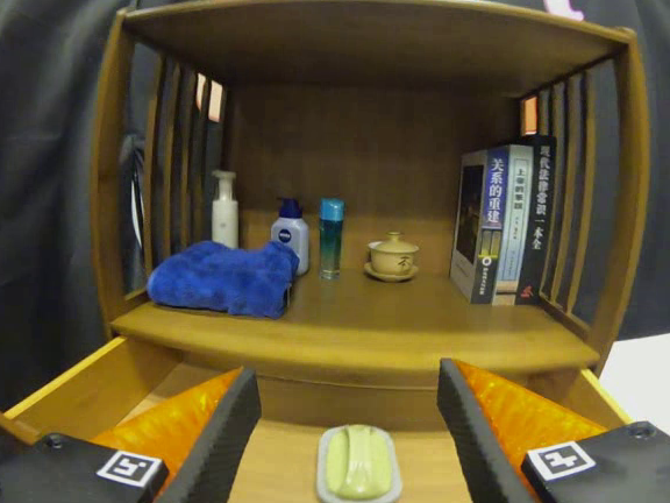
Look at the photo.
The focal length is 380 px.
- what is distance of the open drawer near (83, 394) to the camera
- About 29.4 cm
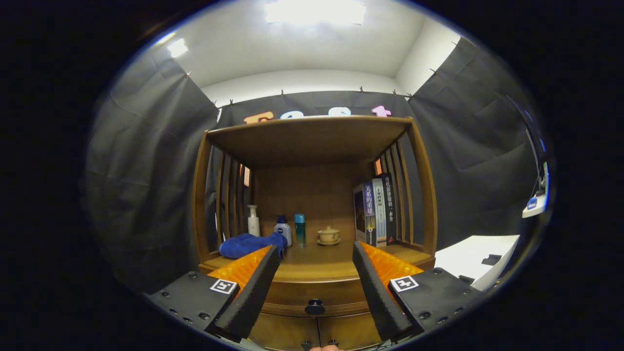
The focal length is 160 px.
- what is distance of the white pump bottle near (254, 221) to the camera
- About 54.8 cm
